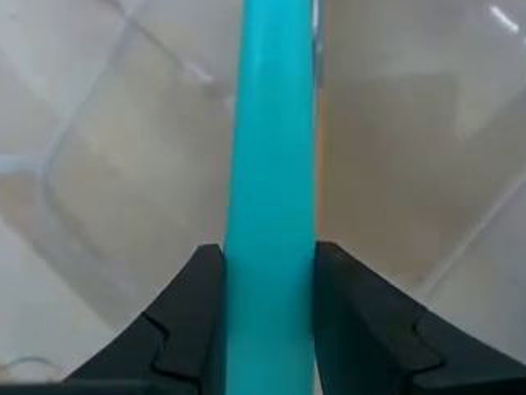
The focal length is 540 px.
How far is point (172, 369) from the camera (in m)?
0.061
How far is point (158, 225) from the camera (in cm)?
17.0
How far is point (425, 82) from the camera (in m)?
0.144
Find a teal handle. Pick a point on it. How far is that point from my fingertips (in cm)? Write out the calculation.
Where the fingertips would meet: at (279, 275), depth ~ 10.9 cm
Teal handle: at (271, 230), depth ~ 9.9 cm
Forward = object depth - fingertip depth = 9.9 - 10.9 = -1.0 cm
Right of the fingertips ~ -0.3 cm
Down from the fingertips ~ -1.0 cm
Straight-line distance = sqrt(forward**2 + right**2 + down**2) = sqrt((-1.0)**2 + (-0.3)**2 + (-1.0)**2) = 1.4 cm
